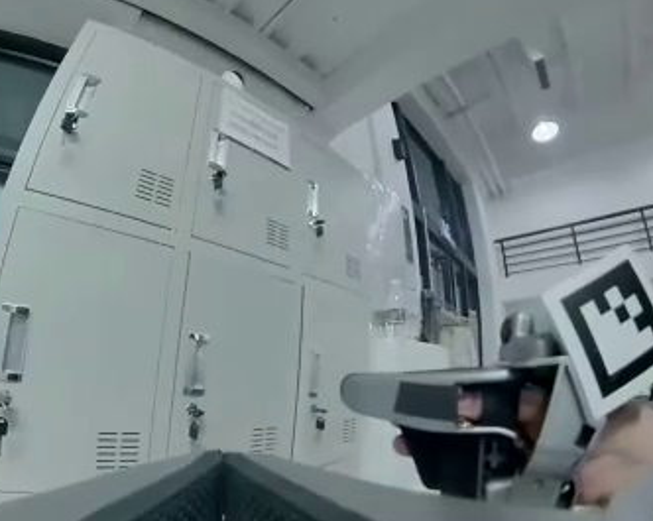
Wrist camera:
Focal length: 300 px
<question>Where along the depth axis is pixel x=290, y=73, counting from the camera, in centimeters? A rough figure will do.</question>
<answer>159</answer>
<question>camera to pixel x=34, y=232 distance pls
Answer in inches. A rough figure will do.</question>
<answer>11</answer>
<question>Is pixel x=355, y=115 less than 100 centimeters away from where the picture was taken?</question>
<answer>No</answer>
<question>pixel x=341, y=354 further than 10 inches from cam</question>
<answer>Yes</answer>
